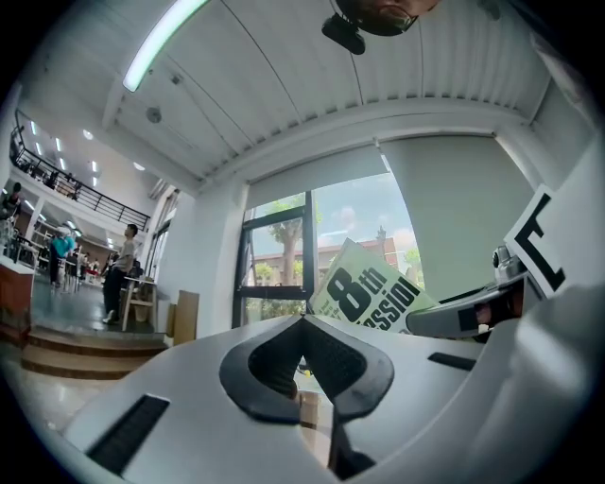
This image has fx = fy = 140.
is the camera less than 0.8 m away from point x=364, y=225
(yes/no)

No.

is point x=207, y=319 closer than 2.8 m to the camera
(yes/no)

Yes.

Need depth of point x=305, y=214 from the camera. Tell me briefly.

Point x=305, y=214 sits about 1.43 m away.

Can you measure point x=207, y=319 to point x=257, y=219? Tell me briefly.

Around 1.30 m, point to point.

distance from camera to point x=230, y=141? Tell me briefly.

About 1.58 m.

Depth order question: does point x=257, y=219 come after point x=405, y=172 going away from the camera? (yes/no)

Yes.

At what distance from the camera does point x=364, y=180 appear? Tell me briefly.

Roughly 1.31 m from the viewpoint.

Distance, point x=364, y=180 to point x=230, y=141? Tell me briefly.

I get 1.79 m.

